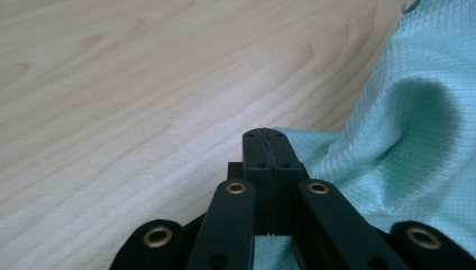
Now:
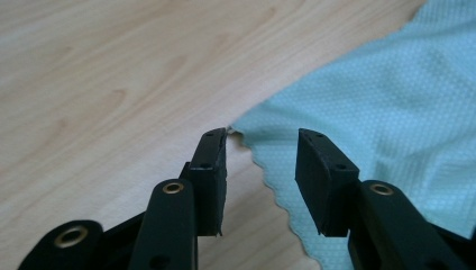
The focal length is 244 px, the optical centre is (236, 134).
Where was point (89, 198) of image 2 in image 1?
out of view
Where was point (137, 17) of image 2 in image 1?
out of view
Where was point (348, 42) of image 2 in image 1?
[259, 31]
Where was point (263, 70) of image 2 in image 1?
[179, 51]
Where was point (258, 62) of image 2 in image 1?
[175, 44]
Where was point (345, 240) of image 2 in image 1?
hidden
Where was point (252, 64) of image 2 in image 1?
[168, 45]
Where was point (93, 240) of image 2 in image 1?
on the gripper
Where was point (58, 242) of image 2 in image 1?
on the gripper
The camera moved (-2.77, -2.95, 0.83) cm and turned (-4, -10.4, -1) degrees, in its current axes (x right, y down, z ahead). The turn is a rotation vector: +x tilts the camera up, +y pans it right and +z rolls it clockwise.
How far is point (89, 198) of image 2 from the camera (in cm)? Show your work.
In image 1: out of view, so can't triangulate
Depth by eye ~ 13.8 cm
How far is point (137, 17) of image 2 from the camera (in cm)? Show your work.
In image 1: out of view, so can't triangulate
Depth by eye ~ 19.9 cm
